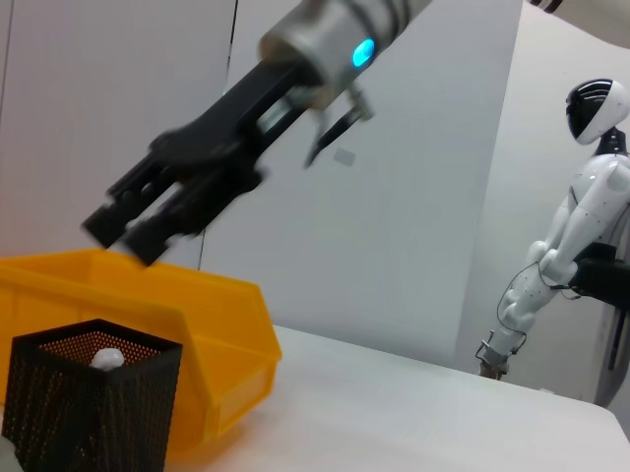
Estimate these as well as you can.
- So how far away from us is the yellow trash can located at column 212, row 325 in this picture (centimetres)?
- 56.1 cm
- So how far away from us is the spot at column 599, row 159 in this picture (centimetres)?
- 183.1 cm
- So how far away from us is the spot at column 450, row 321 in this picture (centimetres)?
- 85.3 cm
